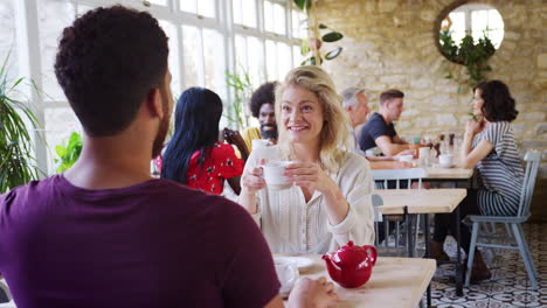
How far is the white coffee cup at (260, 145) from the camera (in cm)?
303.6
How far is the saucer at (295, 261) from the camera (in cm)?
177.0
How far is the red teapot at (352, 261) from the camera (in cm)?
155.9
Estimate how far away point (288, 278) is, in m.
1.516
